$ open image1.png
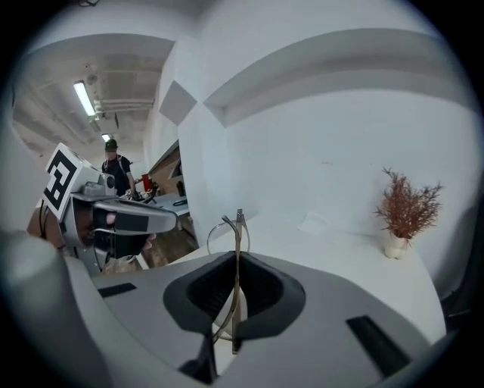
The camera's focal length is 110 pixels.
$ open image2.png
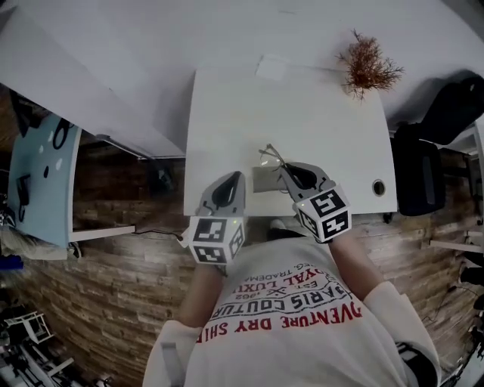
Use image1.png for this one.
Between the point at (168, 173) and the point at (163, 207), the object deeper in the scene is the point at (168, 173).
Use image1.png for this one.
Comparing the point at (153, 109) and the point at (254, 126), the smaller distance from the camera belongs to the point at (254, 126).
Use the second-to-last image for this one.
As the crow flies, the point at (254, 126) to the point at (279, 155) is 0.217 metres.
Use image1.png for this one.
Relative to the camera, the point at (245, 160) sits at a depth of 0.661 metres.
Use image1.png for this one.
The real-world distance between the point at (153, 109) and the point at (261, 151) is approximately 2.828 metres.
